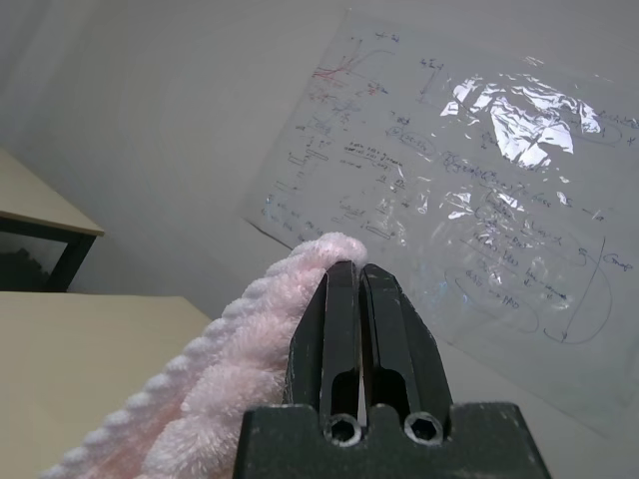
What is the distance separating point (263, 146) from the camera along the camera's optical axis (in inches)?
59.82

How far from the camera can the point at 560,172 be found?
117.9 cm

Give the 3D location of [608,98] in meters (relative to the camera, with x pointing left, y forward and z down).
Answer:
(-0.865, 1.161, -0.426)

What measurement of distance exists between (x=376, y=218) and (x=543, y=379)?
2.267ft

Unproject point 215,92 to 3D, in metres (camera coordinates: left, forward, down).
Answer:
(0.415, 1.609, -0.612)

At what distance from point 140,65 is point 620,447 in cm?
220.4

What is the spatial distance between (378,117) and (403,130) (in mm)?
102

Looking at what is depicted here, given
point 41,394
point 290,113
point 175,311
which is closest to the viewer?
point 41,394

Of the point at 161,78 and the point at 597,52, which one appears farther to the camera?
the point at 161,78

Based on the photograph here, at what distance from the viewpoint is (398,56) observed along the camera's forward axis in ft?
4.500

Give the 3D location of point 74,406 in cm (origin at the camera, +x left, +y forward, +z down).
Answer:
(35.2, 56.8, 24.0)

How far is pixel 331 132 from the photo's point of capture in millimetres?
1428

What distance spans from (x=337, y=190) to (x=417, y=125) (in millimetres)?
346

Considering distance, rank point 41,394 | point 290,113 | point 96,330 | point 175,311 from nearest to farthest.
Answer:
1. point 41,394
2. point 96,330
3. point 175,311
4. point 290,113

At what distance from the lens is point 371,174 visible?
1.366 meters

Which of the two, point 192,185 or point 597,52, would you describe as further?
point 192,185

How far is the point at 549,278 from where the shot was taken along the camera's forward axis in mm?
1161

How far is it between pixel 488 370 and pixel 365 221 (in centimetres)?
60.2

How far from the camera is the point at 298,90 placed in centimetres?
148.9

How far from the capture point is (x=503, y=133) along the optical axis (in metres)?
1.239

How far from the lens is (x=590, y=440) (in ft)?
3.577

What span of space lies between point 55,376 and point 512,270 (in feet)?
3.825

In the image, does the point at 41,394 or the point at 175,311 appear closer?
the point at 41,394
